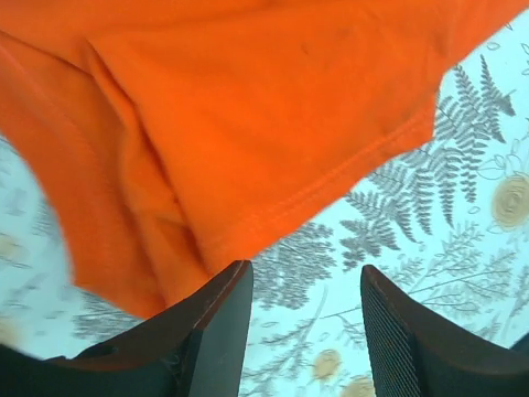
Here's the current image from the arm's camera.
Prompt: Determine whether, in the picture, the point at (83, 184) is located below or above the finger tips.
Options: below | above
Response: above

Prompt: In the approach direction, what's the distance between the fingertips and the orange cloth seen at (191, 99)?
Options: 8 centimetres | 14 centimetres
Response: 8 centimetres

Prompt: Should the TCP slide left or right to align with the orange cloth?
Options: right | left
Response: left

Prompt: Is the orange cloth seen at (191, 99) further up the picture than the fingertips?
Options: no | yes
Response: yes

